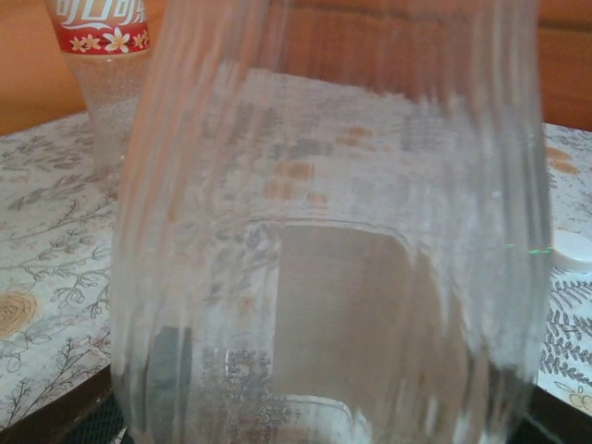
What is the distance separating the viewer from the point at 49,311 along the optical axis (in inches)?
8.29

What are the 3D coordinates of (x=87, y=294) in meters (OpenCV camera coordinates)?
(-0.130, 0.046, 0.222)

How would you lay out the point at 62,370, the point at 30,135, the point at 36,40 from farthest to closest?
1. the point at 36,40
2. the point at 30,135
3. the point at 62,370

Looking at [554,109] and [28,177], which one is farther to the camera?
[554,109]

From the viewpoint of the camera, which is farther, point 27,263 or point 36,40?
point 36,40

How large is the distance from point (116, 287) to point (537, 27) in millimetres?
645

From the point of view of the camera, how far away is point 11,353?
187 millimetres

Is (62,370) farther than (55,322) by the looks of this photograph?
No

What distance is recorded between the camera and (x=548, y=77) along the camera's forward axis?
547 millimetres

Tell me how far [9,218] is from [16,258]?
2.23 inches

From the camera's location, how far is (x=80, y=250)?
25.5cm

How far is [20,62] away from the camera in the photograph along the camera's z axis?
442 millimetres

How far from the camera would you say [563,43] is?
20.49 inches

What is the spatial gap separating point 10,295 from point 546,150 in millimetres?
555

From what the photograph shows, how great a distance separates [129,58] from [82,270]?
148 mm

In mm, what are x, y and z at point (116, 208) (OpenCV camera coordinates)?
(-151, -11, 300)

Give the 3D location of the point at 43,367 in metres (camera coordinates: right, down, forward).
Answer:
(-0.129, 0.075, 0.182)

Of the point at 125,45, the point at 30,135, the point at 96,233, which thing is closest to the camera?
the point at 125,45

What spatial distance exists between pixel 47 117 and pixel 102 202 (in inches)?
10.98

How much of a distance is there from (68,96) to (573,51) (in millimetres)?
727

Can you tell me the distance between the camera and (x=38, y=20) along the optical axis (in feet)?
1.46

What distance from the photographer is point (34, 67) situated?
45.6cm

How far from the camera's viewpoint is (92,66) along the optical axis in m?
0.24
